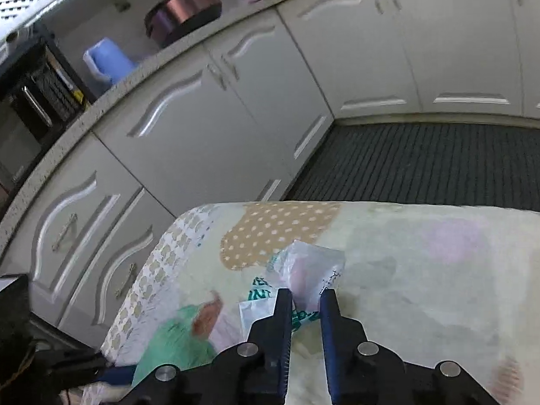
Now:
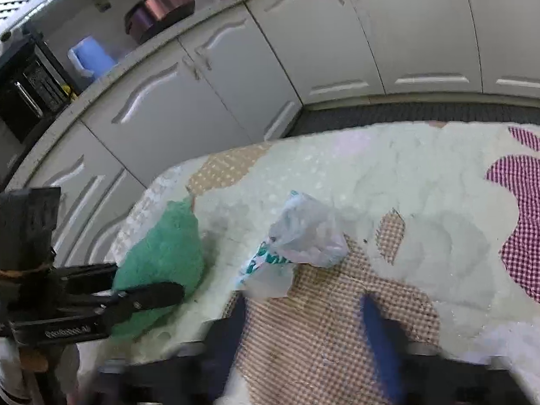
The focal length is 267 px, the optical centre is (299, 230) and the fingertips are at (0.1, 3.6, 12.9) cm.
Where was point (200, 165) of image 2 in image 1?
[234, 220]
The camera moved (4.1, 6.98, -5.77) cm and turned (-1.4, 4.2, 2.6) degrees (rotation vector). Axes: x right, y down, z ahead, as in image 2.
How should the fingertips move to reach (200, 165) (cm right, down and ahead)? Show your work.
Match in image 1: (234, 220)
Lens distortion: too large to triangulate
Estimated depth ≈ 32.3 cm
Right of the camera ≈ -13.0 cm
Down from the camera ≈ -8.4 cm
Offset = (right, down, depth) - fingertips = (-13.0, -8.4, 32.3) - (0.1, 3.6, 12.9) = (-13.1, -12.0, 19.4) cm
Would closing now pinch that exact spot? no
